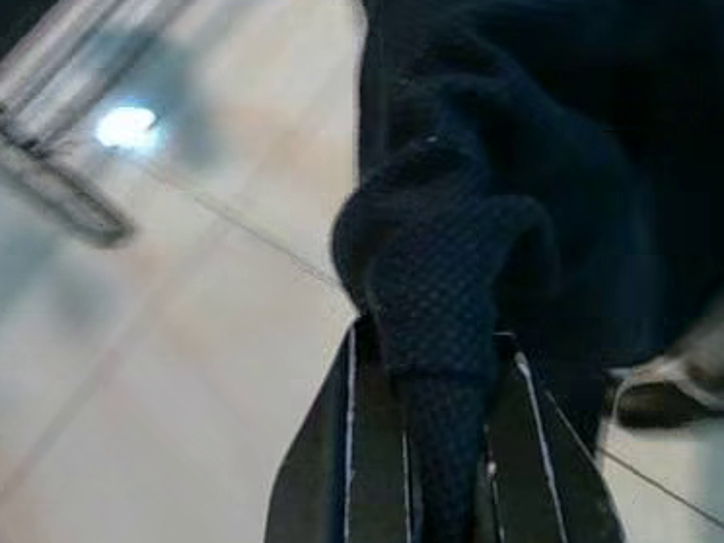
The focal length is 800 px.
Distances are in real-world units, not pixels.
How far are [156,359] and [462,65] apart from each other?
3.155 feet

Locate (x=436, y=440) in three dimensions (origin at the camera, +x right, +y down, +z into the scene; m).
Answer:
(0.007, 0.016, 0.077)

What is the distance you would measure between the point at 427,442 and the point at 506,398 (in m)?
0.011

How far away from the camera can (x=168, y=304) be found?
3.441 ft

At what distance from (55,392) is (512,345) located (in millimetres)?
1018

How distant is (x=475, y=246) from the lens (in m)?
0.086

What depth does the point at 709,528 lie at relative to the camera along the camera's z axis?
2.681ft

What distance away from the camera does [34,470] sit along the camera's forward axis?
0.967 m

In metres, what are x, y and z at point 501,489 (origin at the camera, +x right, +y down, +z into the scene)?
(0.013, 0.020, 0.073)

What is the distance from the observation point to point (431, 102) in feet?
0.327

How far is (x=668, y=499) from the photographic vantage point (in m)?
0.837

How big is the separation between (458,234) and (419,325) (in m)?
0.012

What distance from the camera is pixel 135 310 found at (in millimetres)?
1050

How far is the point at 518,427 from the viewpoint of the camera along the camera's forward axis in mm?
80

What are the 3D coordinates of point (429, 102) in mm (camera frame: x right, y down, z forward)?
(9, -22, 100)

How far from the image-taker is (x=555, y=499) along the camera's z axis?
0.073m

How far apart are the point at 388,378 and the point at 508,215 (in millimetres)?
24
